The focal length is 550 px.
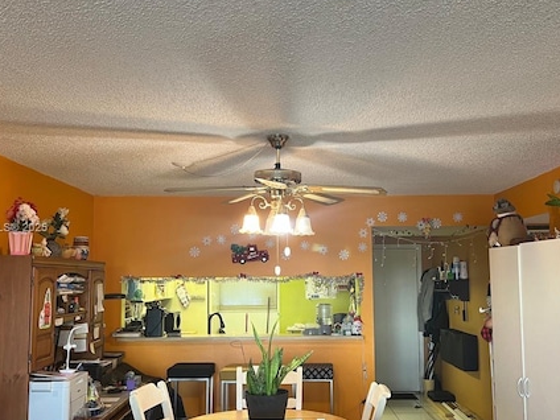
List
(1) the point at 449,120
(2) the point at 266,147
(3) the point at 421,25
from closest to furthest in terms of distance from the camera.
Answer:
(3) the point at 421,25 → (1) the point at 449,120 → (2) the point at 266,147

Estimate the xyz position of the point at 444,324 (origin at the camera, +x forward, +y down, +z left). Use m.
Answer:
(7.28, 1.54, -2.22)

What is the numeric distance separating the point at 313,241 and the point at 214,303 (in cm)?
147

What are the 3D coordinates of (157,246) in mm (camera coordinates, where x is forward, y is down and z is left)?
(5676, 376, 1249)

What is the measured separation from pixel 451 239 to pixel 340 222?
5.60ft

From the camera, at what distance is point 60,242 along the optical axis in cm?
475

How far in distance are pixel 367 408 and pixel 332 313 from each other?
271 centimetres

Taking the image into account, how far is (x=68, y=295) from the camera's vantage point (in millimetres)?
4285

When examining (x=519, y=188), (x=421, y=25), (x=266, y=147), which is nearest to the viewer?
(x=421, y=25)

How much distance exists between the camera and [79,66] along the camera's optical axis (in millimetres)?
2239

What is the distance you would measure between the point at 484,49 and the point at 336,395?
4.19m

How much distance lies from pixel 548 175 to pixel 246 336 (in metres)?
3.20

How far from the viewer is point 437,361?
24.5 ft

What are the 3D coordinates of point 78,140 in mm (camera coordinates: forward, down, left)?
(3382, -416, 1213)

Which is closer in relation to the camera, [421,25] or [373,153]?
[421,25]

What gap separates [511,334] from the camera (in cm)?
351

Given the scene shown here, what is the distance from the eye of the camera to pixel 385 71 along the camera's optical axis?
2.28m

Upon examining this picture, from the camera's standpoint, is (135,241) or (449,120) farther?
(135,241)

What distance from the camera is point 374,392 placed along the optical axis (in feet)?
10.6

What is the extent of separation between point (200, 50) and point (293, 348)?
12.9 feet

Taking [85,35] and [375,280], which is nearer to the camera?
[85,35]

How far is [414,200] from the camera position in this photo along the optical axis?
18.6ft

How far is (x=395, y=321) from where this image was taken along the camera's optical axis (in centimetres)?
755
